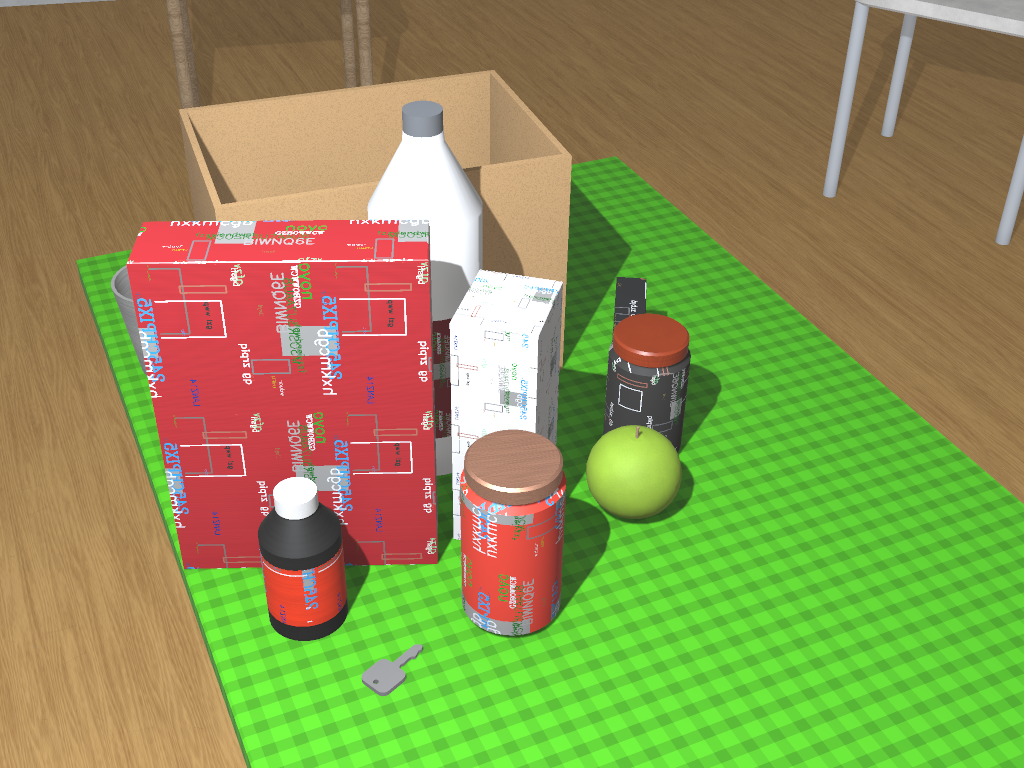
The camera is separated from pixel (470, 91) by 48.3 in.
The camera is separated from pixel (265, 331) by 33.7 in.
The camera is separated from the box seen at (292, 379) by 34.6 in.
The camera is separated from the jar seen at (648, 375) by 40.5 in.
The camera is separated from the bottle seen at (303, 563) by 34.6 in.
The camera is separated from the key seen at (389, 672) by 35.2 in.
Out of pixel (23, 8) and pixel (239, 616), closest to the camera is pixel (239, 616).
